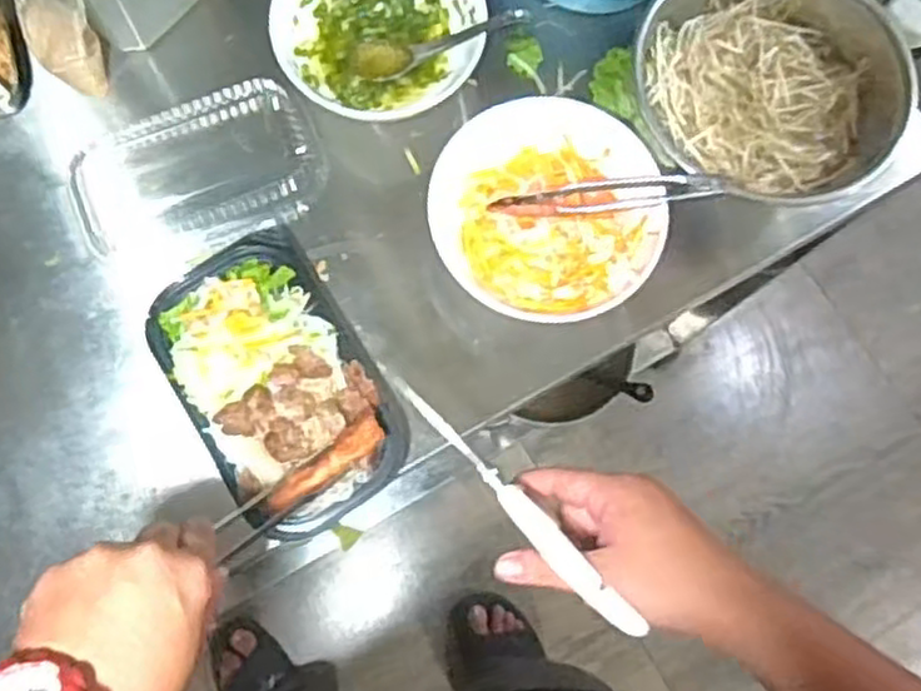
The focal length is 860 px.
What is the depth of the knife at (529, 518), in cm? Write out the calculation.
Edges: (382, 365), (628, 636)
Real size across the line of sight ≈ 23.0 cm
Apparent size = √((628 - 382)² + (636 - 365)²) = 366 px
Depth = focal length · real size / apparent size = 860 · 23.0 / 366 = 54.0 cm
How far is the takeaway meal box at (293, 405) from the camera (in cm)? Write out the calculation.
Edges: (197, 264), (346, 515)
Real size across the line of sight ≈ 22.7 cm
Apparent size = √((346 - 197)² + (515 - 264)²) = 292 px
Depth = focal length · real size / apparent size = 860 · 22.7 / 292 = 66.9 cm
